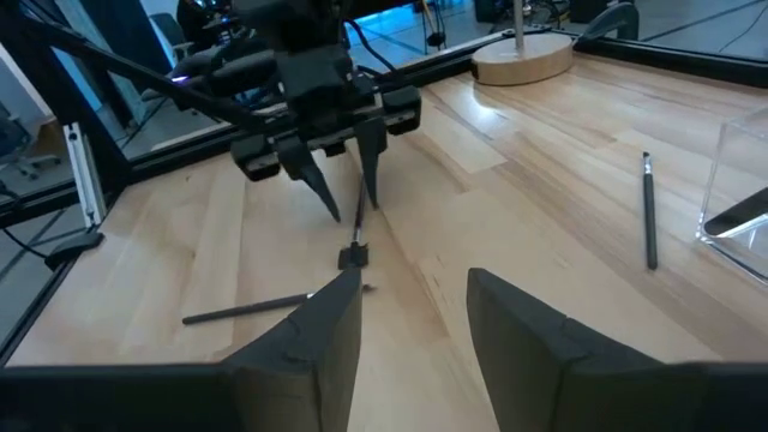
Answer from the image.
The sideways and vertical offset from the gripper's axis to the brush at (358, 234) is 31 millimeters to the left and 78 millimeters down.
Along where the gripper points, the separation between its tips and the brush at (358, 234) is 219 millimeters.
